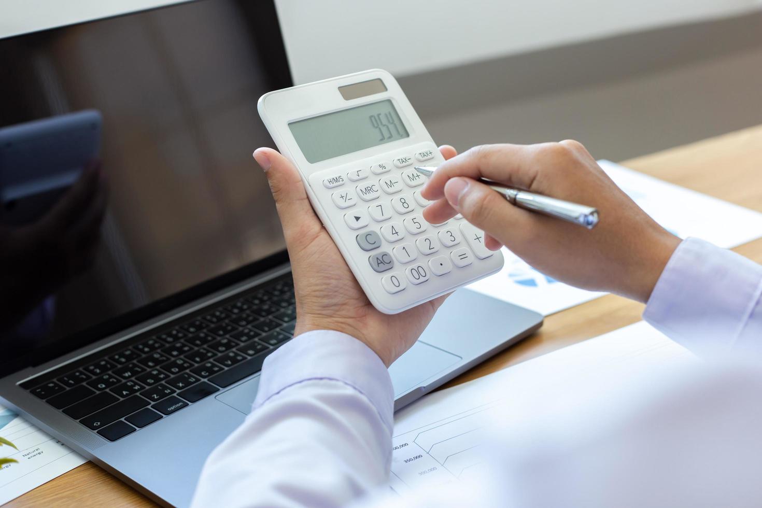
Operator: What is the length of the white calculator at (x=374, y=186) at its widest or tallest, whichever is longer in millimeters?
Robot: approximately 164 millimeters
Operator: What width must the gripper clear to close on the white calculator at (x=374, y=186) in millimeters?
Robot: approximately 89 millimeters
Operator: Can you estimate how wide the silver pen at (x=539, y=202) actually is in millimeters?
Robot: approximately 9 millimeters
